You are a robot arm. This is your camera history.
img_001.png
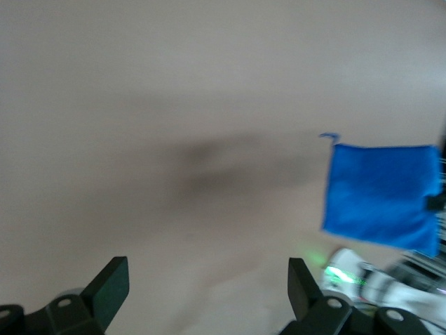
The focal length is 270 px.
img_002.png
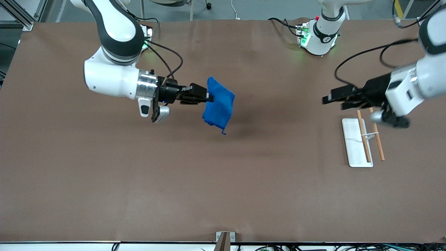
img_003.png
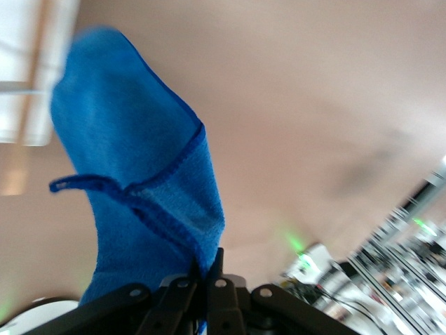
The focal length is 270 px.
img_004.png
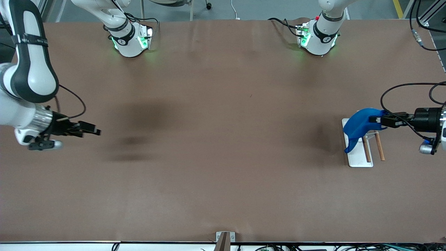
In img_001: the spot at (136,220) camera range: 57 centimeters
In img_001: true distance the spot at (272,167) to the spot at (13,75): 58 centimeters
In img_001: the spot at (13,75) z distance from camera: 40 centimeters
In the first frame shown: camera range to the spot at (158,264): 63 centimeters
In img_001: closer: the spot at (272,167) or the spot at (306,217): The spot at (272,167)
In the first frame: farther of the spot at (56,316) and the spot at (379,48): The spot at (379,48)
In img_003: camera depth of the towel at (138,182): 16 centimeters
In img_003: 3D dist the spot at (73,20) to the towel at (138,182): 25 centimeters
